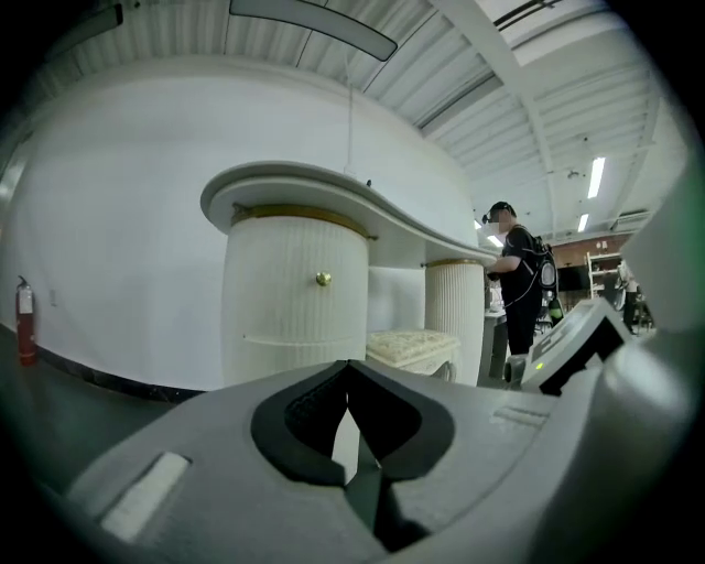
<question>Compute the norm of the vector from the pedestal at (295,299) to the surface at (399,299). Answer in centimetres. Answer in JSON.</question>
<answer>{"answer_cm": 92.1}</answer>
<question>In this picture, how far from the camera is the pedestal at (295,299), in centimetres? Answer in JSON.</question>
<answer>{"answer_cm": 26.8}</answer>
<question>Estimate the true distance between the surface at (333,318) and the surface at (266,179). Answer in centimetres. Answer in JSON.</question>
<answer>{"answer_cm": 26.0}</answer>
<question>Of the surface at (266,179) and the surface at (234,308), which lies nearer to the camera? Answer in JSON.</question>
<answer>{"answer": "surface at (266,179)"}</answer>
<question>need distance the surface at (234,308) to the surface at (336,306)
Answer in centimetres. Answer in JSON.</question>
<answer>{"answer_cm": 19.4}</answer>
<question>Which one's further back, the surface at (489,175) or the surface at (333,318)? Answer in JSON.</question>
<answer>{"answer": "surface at (489,175)"}</answer>
